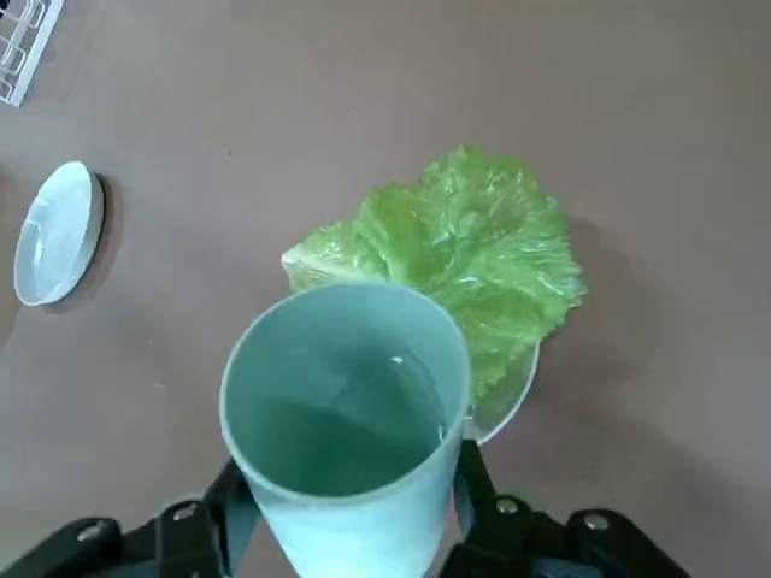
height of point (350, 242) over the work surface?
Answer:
About 2.8 in
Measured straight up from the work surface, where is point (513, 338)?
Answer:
About 2.2 in
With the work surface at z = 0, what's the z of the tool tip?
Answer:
About 4.9 in
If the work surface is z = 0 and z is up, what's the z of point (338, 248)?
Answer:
About 2.7 in
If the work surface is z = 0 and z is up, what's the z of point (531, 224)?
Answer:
About 2.4 in
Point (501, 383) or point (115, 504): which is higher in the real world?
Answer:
Point (501, 383)
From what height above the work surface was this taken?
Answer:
About 10.2 in
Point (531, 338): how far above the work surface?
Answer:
About 2.2 in
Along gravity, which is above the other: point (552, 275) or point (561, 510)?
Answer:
Point (552, 275)
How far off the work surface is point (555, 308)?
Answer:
About 2.3 in
